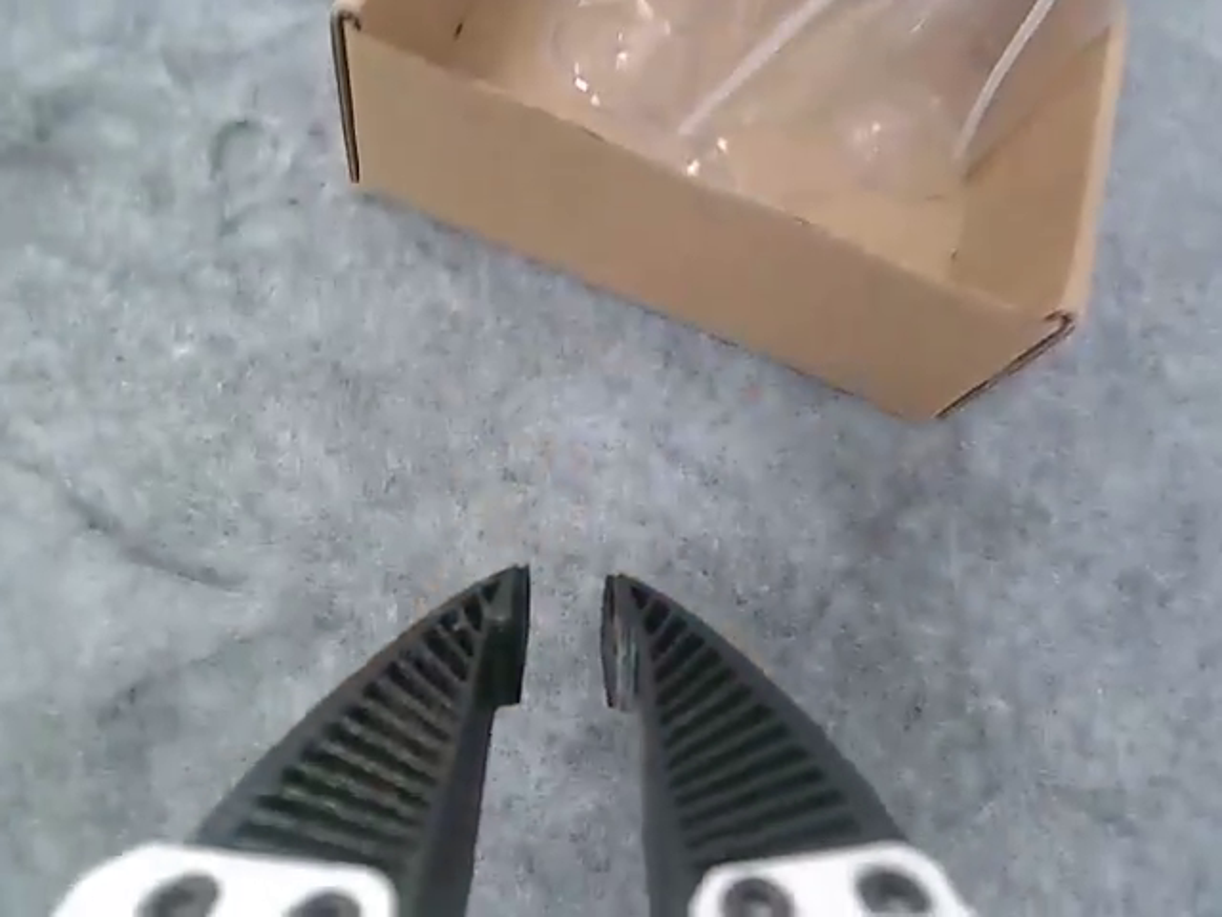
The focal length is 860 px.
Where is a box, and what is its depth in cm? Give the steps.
Position in the image: (650, 230)
Edge pixels: (388, 196), (1095, 222)
Span in the image = sqrt((1095 - 388)^2 + (222 - 196)^2) = 707 px
Physical span: about 15.9 cm
Distance = focal length * physical span / span in the image = 860 * 15.9 / 707 = 19.3 cm
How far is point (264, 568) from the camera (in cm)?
18.1
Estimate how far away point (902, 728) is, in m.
0.19
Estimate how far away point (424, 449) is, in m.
0.19
